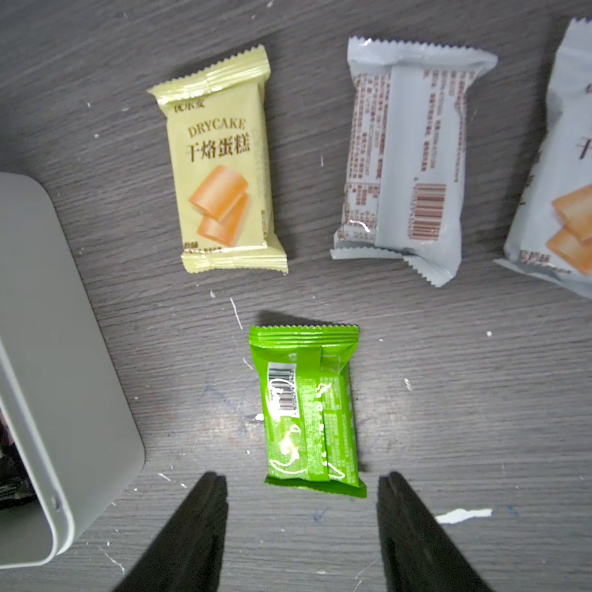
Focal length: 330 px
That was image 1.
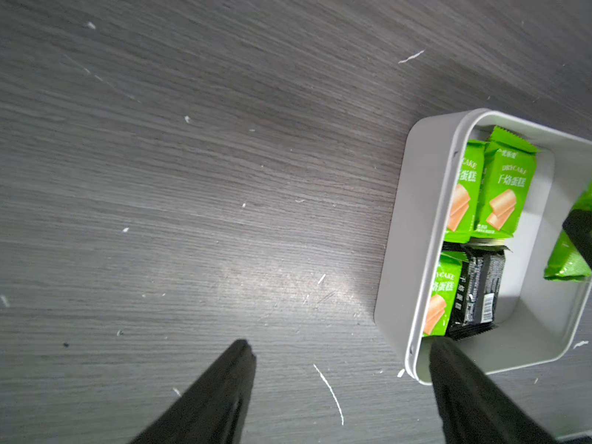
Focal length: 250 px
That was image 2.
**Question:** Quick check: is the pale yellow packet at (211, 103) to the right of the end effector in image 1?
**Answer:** No

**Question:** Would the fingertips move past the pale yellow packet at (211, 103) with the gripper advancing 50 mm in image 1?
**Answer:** No

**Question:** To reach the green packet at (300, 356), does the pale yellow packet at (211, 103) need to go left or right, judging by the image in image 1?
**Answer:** right

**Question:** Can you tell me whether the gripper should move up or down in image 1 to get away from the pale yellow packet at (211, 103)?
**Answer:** down

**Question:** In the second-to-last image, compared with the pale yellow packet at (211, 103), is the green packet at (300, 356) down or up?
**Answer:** down

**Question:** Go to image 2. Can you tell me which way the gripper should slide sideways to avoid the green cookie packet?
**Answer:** left

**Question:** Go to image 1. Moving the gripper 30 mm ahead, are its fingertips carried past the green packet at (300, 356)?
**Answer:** No

